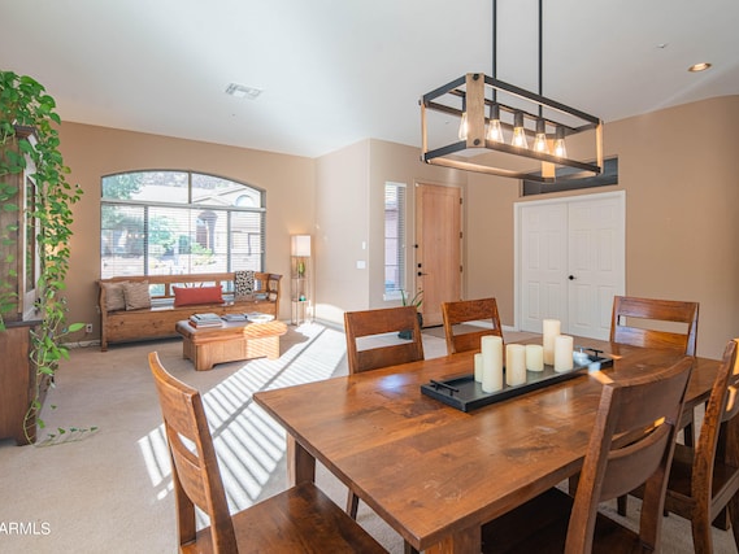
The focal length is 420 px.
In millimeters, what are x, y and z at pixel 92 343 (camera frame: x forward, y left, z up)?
(5505, 3612, -864)

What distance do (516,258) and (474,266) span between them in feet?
2.66

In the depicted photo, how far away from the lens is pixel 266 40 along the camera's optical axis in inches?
143

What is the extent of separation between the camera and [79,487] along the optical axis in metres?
2.14

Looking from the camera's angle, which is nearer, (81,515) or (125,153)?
(81,515)

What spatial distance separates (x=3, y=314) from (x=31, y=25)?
8.19 ft

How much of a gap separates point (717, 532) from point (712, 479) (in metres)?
0.62

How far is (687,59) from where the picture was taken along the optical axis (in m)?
3.72

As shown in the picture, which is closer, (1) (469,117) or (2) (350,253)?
(1) (469,117)

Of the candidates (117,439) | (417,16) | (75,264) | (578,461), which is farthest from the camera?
(75,264)

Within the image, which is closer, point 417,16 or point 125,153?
point 417,16

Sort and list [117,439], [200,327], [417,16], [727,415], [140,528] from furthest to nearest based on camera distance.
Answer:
1. [200,327]
2. [417,16]
3. [117,439]
4. [140,528]
5. [727,415]

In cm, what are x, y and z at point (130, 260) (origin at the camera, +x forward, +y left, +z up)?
(591, 335, 24)

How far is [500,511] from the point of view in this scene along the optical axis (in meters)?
0.83

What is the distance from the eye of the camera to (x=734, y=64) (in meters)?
3.78

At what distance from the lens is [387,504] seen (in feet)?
2.66

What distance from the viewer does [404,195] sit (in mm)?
6425

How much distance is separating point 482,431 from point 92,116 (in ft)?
19.7

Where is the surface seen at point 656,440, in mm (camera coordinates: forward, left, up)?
(995, -685, -390)

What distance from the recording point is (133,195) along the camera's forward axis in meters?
5.89

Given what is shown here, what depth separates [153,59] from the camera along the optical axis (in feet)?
12.9

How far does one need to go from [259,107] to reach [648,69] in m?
4.14

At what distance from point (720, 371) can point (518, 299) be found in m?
5.23
